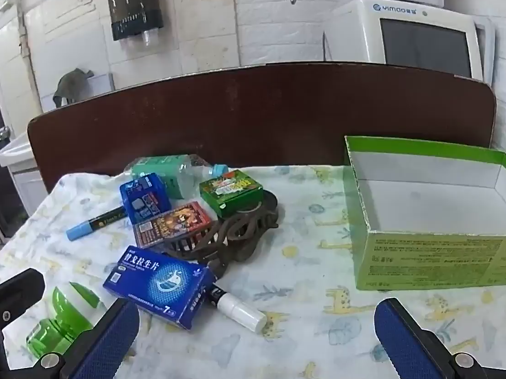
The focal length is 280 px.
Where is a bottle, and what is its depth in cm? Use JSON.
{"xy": [182, 173], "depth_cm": 35.6}
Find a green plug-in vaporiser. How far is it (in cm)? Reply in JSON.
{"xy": [75, 309], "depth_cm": 17.4}
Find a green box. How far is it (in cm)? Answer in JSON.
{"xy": [438, 214], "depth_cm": 30.2}
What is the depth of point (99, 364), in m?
0.071
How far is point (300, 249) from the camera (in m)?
0.283
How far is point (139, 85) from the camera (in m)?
0.348
